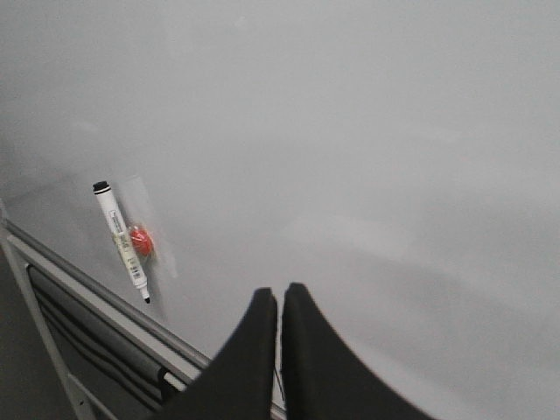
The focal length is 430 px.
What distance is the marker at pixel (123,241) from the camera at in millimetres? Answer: About 422 mm.
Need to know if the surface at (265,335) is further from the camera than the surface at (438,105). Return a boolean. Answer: False
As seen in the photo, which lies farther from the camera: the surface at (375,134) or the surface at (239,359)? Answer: The surface at (375,134).
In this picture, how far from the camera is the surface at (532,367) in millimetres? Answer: About 227 mm.
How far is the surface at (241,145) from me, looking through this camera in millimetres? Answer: About 293 mm.
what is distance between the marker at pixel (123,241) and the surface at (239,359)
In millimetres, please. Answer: About 375 mm.
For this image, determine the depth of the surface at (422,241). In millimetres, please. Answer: About 235 mm.
